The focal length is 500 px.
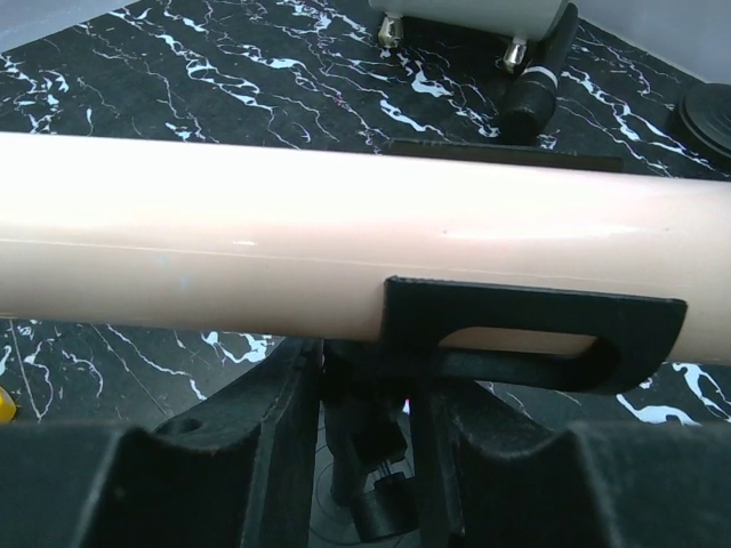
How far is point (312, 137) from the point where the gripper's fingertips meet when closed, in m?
0.305

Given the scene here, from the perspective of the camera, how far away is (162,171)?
7.8 cm

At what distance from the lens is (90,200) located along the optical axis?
2.98 inches

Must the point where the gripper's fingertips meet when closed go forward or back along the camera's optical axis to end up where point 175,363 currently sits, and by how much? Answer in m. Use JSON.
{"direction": "forward", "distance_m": 0.154}

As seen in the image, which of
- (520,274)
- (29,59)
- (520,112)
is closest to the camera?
(520,274)

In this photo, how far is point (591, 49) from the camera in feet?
1.717

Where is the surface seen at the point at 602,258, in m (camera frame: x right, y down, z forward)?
(0.036, -0.002, 0.075)

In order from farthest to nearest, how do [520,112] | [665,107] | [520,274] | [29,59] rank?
[665,107] → [29,59] → [520,112] → [520,274]

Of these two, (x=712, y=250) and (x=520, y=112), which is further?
(x=520, y=112)

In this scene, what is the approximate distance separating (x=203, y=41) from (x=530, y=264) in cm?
50.1

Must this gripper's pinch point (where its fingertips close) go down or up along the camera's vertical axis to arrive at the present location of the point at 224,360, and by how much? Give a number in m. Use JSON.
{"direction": "down", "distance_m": 0.034}

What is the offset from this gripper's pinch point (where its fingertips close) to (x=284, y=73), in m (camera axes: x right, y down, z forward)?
(-0.074, -0.207, 0.314)

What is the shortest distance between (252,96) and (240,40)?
0.087 m

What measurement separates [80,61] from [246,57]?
149 mm

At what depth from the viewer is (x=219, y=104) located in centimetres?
43.4

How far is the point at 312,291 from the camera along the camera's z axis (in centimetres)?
7.6

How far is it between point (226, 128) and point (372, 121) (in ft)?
0.411

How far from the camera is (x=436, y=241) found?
0.244 ft

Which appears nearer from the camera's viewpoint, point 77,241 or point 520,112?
point 77,241

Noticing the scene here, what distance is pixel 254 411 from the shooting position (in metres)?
0.080

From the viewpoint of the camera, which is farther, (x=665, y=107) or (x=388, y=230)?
(x=665, y=107)

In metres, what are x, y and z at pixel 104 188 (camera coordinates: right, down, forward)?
(-0.040, -0.013, 0.076)

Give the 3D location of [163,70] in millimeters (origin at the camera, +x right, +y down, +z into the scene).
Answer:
(-185, -187, 455)

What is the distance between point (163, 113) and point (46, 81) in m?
0.115

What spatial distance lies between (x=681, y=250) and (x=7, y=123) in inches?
19.25

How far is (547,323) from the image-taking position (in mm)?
76

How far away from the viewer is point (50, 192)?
7.6cm
